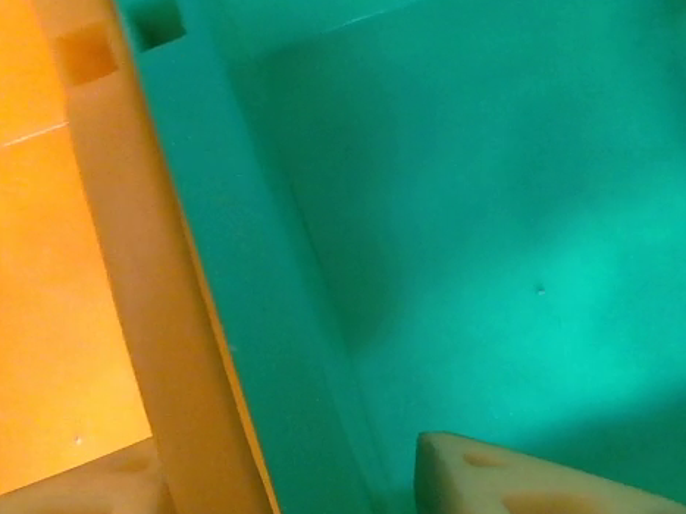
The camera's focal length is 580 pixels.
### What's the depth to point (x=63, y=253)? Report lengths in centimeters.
Maybe 14.3 cm.

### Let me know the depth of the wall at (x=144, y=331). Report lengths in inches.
Depth: 2.4 in.

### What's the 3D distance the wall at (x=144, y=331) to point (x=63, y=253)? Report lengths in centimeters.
Around 9.7 cm, point to point.

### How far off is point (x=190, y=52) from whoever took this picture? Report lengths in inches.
2.5 in or so.

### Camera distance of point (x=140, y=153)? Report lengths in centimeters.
It's about 6.2 cm away.

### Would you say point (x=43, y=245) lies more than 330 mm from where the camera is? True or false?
False.

